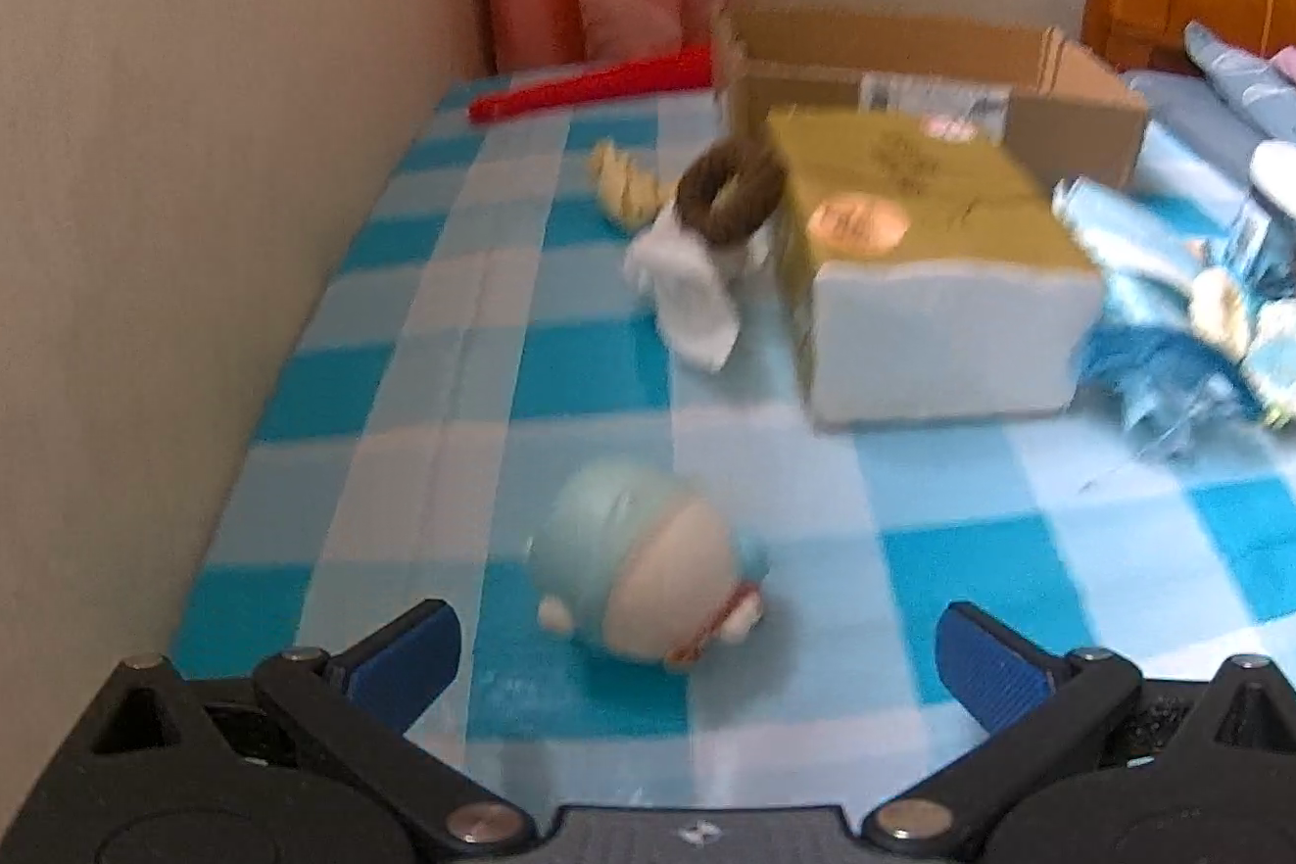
### Tell me the width of the plush toy @ (639, 570) in the real world. Use millimeters.
~54 mm

### What's the z-distance of the plush toy @ (639, 570) from the camera in millimeters?
~154 mm

### Based on this photo, what's the distance between the brown scrunchie @ (720, 216) and the white rag @ (671, 264) in millimeters?
~27 mm

